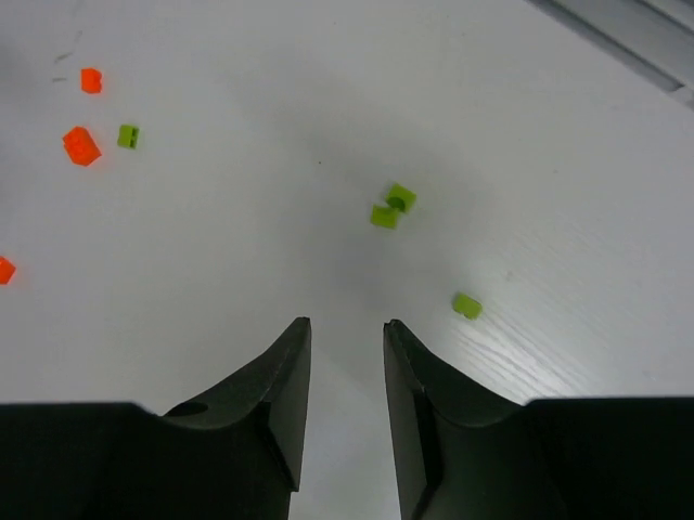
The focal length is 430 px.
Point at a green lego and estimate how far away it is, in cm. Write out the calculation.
Position in the image: (466, 306)
Endpoints: (455, 300), (479, 313)
Size in pixels = √((479 − 455)² + (313 − 300)²) = 27 px
Physical size ≈ 1.7 cm
Depth = focal length × physical size / size in pixels = 430 × 1.7 / 27 = 27.1 cm
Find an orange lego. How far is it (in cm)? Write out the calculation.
Position in the image: (78, 143)
Endpoints: (71, 130), (89, 162)
Size in pixels = √((89 − 71)² + (162 − 130)²) = 37 px
Physical size ≈ 2.7 cm
Depth = focal length × physical size / size in pixels = 430 × 2.7 / 37 = 31.4 cm
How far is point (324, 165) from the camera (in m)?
0.288
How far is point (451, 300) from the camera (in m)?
0.275
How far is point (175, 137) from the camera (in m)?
0.307
